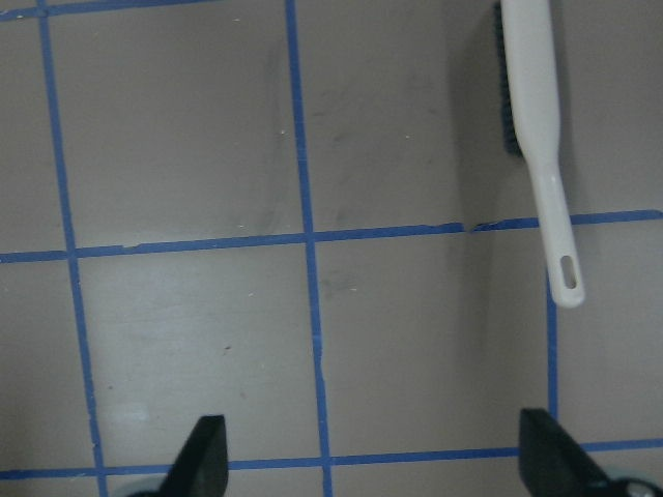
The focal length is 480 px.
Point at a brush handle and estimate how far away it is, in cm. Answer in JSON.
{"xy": [567, 287], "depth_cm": 39.2}
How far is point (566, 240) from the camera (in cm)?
39.4
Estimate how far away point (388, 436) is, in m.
0.502
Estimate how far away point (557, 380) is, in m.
0.490
